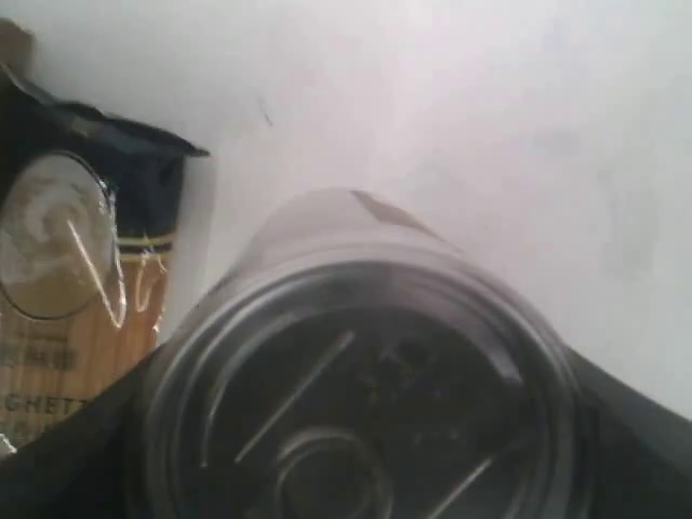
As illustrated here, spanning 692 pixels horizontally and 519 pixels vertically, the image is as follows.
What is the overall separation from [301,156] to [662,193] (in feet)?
0.64

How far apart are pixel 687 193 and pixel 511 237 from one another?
0.10 m

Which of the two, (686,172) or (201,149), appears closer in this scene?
(201,149)

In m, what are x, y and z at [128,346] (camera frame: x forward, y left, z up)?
(0.258, 0.104, -0.053)

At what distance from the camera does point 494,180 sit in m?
0.29

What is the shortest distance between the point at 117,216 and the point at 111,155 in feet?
0.09

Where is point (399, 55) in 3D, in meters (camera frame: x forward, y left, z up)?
(0.281, -0.029, 0.095)

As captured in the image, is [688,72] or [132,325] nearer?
[132,325]

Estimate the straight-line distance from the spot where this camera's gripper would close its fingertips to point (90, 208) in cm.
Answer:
17.4

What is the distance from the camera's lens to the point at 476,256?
0.937ft

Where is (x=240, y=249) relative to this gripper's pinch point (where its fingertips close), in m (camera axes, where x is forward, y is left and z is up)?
(0.158, 0.056, 0.027)

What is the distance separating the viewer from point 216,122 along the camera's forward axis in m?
0.28

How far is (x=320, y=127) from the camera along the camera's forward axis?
0.28 m

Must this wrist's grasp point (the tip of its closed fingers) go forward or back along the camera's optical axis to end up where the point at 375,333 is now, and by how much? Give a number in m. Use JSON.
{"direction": "back", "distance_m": 0.036}

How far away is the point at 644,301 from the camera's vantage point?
0.955 ft

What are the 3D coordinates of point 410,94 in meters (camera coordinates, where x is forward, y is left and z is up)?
(0.282, -0.035, 0.075)

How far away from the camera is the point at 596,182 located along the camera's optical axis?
0.29m

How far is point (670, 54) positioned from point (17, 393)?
0.37 metres

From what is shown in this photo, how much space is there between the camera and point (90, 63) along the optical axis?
10.68 inches

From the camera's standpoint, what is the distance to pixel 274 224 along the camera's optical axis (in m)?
0.28

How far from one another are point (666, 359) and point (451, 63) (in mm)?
198

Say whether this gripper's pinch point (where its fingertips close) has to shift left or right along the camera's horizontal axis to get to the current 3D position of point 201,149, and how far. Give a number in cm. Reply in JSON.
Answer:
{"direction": "left", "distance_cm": 6.9}

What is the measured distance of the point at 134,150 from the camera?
9.44 inches

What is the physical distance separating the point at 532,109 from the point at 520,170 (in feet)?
0.11

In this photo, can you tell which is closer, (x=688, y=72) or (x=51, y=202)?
(x=51, y=202)
